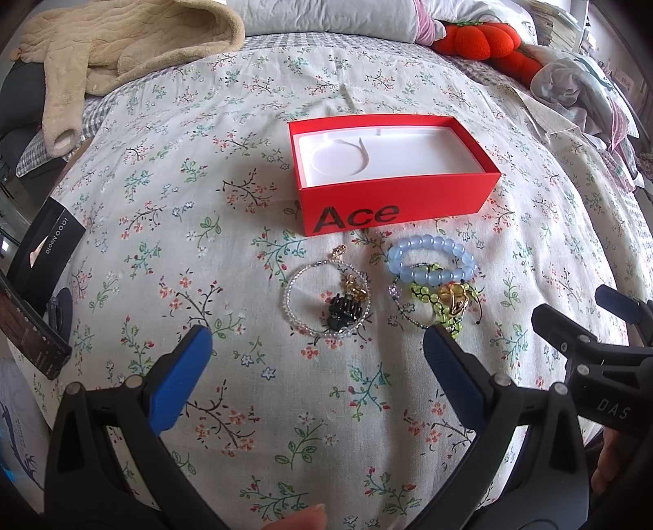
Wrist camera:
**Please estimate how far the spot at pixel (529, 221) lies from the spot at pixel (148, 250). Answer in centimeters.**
41.3 centimeters

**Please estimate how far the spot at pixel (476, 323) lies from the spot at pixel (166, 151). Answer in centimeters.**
39.0 centimeters

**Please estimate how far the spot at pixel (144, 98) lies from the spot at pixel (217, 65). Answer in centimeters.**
18.8 centimeters

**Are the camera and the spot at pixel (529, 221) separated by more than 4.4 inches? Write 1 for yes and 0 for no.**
1

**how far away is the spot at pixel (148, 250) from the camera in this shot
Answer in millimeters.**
198 millimeters

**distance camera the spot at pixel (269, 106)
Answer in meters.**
0.330 meters

